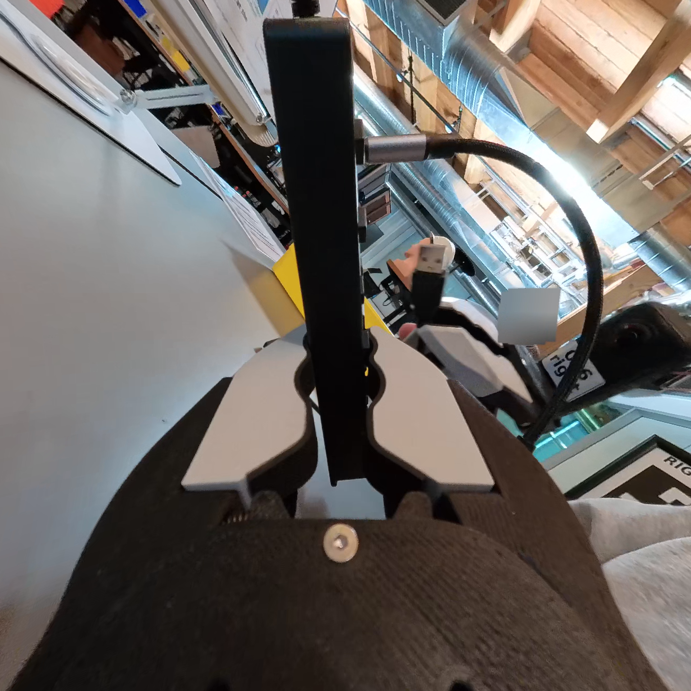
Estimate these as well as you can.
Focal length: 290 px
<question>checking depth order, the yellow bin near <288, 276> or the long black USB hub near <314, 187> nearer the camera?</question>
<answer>long black USB hub</answer>
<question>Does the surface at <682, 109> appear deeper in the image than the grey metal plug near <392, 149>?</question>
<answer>yes</answer>
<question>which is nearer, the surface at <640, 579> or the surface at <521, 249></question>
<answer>surface at <640, 579></answer>
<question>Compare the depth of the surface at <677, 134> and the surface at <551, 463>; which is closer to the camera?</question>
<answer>surface at <677, 134></answer>
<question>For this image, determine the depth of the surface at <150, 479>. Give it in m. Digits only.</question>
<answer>0.06</answer>
